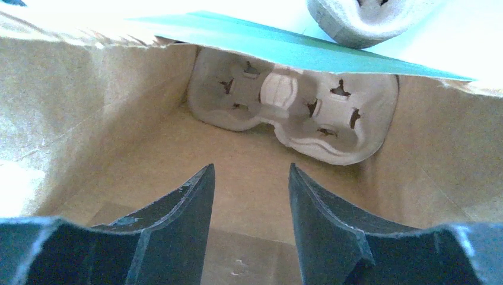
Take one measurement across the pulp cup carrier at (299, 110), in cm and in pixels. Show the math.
Actual size ≈ 20.9 cm
Edges: (187, 94), (390, 123)
Size in the image = √((390 − 187)² + (123 − 94)²) = 205 px
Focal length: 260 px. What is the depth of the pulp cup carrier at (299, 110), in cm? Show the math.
Depth = focal length × actual size / size in the image = 260 × 20.9 / 205 = 26.5 cm
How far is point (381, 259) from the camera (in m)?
0.048
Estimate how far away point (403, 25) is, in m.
0.202
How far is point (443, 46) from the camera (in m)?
0.295
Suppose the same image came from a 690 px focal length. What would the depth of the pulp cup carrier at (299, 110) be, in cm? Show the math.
Depth = focal length × actual size / size in the image = 690 × 20.9 / 205 = 70.3 cm
